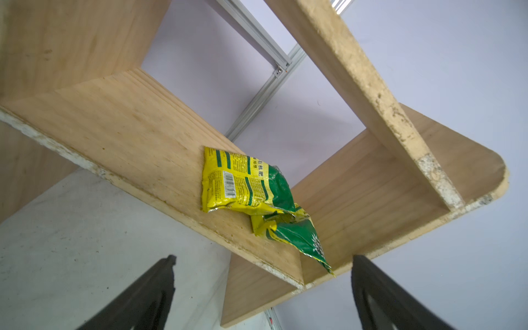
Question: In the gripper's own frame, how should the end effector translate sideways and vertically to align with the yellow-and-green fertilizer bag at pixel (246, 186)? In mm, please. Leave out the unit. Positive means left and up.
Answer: [22, -57]

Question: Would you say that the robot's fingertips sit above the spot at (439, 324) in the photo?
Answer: yes

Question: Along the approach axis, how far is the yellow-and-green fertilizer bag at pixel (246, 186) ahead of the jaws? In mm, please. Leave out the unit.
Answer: 155

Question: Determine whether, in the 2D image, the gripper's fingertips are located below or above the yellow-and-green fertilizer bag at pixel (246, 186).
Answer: below

